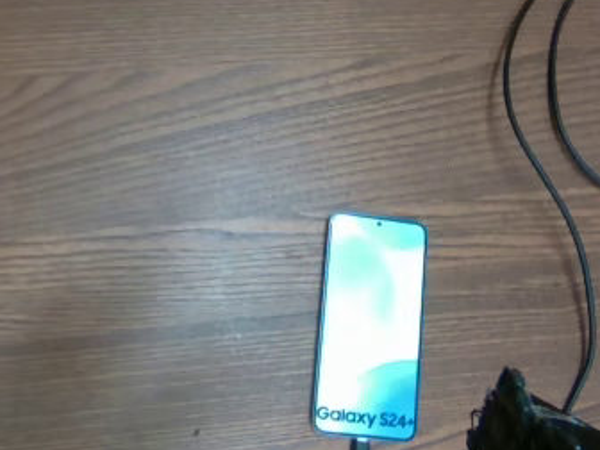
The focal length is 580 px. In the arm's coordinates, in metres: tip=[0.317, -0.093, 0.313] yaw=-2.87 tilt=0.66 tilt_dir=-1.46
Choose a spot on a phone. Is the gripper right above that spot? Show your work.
Phone: pixel (366, 381)
Spot straight below the gripper: (155, 344)
Gap right in the picture ≈ 0.150 m
Gap up in the picture ≈ -0.025 m
Picture right, in the arm's axes = (cos(yaw), sin(yaw)) = (cos(-2.87), sin(-2.87)) = (-0.963, -0.268)
Picture up, in the arm's axes = (-sin(yaw), cos(yaw)) = (0.268, -0.963)
Move = gap right · picture right + gap up · picture up = 0.150 · (-0.963, -0.268) + (-0.025) · (0.268, -0.963) = (-0.151, -0.016) m
Goal = tip + move = (0.317, -0.093) + (-0.151, -0.016) = (0.166, -0.109) m
Distance to move = √((-0.151)² + (-0.016)²) = 0.152 m
Lined up (within 0.02 m)? 0.152 ≥ 0.02, so no
